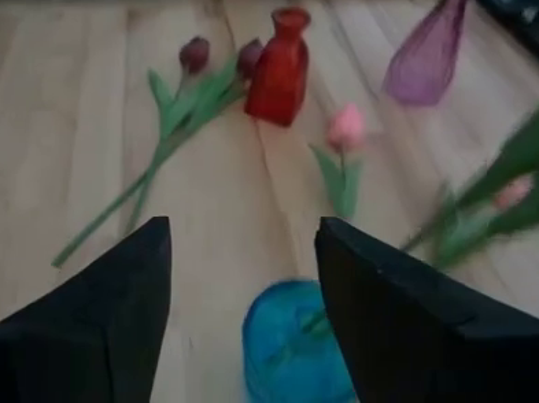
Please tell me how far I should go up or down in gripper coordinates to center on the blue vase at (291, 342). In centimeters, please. Down by 11.3 centimetres.
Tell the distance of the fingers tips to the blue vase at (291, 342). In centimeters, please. 14.5 centimetres.
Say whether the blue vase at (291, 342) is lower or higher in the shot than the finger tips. Lower.
